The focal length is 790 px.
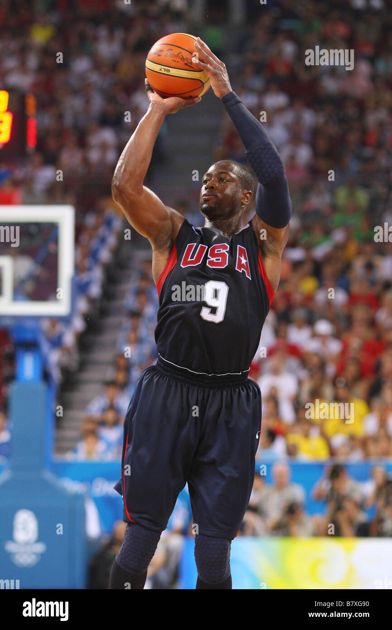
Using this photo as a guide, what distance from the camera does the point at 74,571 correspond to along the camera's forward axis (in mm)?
5785

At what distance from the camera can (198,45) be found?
3.45 metres

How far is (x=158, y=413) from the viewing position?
3.28 meters

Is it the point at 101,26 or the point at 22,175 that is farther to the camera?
the point at 101,26

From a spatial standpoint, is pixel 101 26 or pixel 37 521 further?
pixel 101 26

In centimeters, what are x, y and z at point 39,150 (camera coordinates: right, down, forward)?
(-226, -237, 1143)

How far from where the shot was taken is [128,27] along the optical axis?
12852 millimetres

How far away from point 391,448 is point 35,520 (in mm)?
3187

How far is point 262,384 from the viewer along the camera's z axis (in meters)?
7.88

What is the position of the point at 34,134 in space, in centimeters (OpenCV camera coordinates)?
(-121, -135, 593)

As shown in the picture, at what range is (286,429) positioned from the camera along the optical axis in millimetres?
7258

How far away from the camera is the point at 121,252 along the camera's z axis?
34.3ft

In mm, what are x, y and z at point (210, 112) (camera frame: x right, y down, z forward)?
(222, -3048, 11938)

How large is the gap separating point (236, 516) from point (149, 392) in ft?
2.06

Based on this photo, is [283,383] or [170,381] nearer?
[170,381]

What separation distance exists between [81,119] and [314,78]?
11.5 feet

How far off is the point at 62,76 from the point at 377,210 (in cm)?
541

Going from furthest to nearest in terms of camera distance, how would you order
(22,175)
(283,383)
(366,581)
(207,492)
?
(22,175), (283,383), (366,581), (207,492)

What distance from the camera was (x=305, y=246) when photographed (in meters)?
9.50

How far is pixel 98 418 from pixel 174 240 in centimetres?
429

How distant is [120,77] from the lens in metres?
11.9

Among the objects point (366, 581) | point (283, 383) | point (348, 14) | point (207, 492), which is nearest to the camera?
point (207, 492)

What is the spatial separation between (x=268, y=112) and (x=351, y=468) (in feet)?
20.3
